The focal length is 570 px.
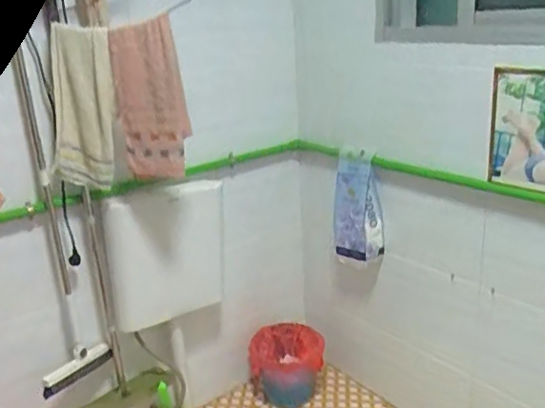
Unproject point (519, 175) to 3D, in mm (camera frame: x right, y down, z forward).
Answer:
(633, -72, 1467)

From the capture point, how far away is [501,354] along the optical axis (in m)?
1.628

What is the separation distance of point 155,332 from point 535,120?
120.1 cm

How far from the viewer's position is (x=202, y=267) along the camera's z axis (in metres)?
1.669

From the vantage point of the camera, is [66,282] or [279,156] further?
[279,156]

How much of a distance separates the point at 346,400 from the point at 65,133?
1.316m

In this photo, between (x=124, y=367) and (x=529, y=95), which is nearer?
(x=529, y=95)

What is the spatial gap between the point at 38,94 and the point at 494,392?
4.882 ft

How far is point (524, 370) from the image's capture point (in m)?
1.586

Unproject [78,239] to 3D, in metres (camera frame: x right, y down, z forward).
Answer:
(-0.527, 0.097, 1.557)

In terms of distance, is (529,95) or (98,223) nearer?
(529,95)

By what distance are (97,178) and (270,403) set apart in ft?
3.425

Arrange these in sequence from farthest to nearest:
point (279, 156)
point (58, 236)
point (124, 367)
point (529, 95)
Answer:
point (279, 156) → point (124, 367) → point (58, 236) → point (529, 95)

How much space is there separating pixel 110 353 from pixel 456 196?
1.103 m

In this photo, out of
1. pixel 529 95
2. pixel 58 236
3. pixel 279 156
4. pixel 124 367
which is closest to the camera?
pixel 529 95

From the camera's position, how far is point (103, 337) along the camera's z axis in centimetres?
165.3

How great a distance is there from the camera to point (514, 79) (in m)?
1.397

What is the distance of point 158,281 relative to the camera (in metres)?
1.618

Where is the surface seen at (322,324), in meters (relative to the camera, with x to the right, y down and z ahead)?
(0.186, 0.447, 2.127)

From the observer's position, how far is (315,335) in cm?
214.0

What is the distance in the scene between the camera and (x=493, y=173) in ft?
4.907

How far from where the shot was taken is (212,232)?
1695mm

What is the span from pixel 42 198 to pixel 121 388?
2.127 feet
